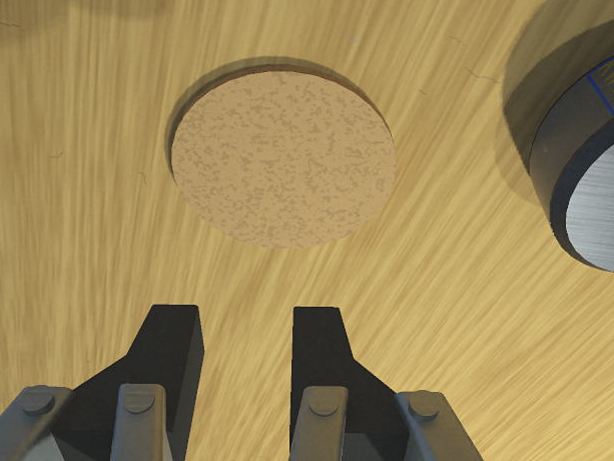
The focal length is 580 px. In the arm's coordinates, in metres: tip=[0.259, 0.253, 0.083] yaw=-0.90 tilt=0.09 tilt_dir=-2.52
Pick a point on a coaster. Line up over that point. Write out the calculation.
Coaster: pixel (283, 157)
Going straight down, the gripper lands at: (276, 48)
Gap right in the picture ~ 0.003 m
Gap up in the picture ~ -0.042 m
Picture right, in the arm's axes = (cos(yaw), sin(yaw)) = (cos(-0.90), sin(-0.90)) = (0.622, -0.783)
Picture up, in the arm's axes = (-sin(yaw), cos(yaw)) = (0.783, 0.622)
Move = gap right * picture right + gap up * picture up = 0.003 * (0.622, -0.783) + (-0.042) * (0.783, 0.622) = (-0.031, -0.028) m
Target = tip + move = (0.259, 0.253) + (-0.031, -0.028) = (0.228, 0.225) m
Distance to move = sqrt((-0.031)**2 + (-0.028)**2) = 0.042 m
Lined up before the move (within 0.02 m)? 0.042 >= 0.02, so no
